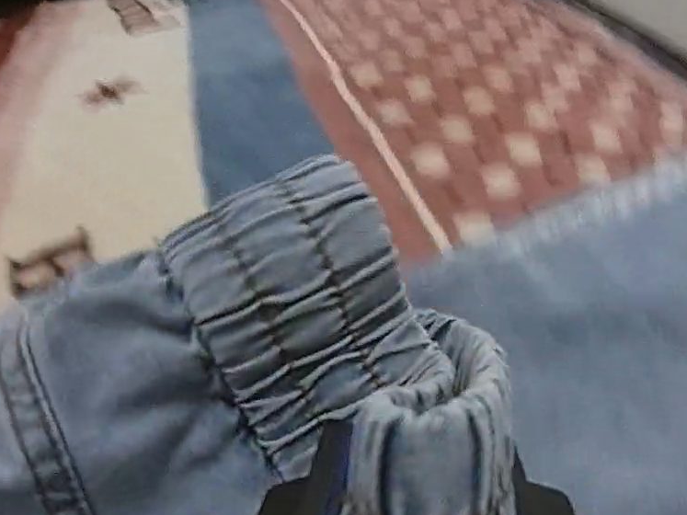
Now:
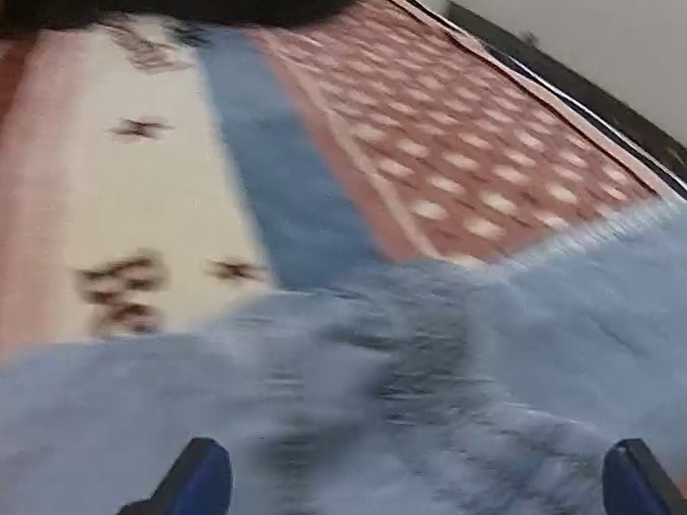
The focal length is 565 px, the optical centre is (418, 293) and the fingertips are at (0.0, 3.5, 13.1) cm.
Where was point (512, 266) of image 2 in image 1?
[534, 232]
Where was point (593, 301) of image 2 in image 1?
[641, 282]
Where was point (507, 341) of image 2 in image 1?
[519, 341]
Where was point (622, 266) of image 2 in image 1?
[679, 233]
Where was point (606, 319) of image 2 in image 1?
[658, 309]
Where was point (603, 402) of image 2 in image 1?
[647, 433]
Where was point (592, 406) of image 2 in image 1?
[631, 439]
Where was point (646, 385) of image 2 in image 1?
out of view
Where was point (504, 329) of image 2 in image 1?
[516, 323]
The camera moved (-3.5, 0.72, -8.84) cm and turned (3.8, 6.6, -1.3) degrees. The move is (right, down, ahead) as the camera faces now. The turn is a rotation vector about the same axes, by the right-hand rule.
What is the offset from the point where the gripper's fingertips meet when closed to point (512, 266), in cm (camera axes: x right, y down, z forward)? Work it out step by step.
Match in image 1: (534, 232)
Lens distortion: small
Corrected for the turn = (534, 232) rotated by (-3.8, -6.6, 1.3) degrees = (468, 272)
Shift in x = 468 − 512 = -44 px
Pixels from centre = 468 − 418 = 50 px
Depth = (focal length × move right − pixels from centre × move ahead) ÷ shift = (565 × (-3.5) − 50 × (-8.84)) ÷ (-44) = (-1977.5 − (-442)) ÷ (-44) = -1535.5 ÷ (-44) = 34.9 cm
Right of the camera = (x − centre x) × depth ÷ focal length = (512 − 418) × 34.9 ÷ 565 = 5.8 cm
Down from the camera = (y − centre y) × depth ÷ focal length = (266 − 293) × 34.9 ÷ 565 = -1.7 cm
Offset = (right, down, depth) − fingertips = (5.8, -1.7, 34.9) − (0.0, 3.5, 13.1) = (5.8, -5.2, 21.8) cm
If I closed now, would that point be between the fingertips? no
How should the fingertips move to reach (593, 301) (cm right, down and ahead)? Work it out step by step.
Match in image 1: (641, 282)
Lens distortion: too large to triangulate
Estimated depth ≈ 30.5 cm
Right of the camera ≈ 9.8 cm
Down from the camera ≈ 0.5 cm
Offset = (right, down, depth) − fingertips = (9.8, 0.5, 30.5) − (0.0, 3.5, 13.1) = (9.8, -3.0, 17.4) cm
If I closed now, would that point be between the fingertips? no
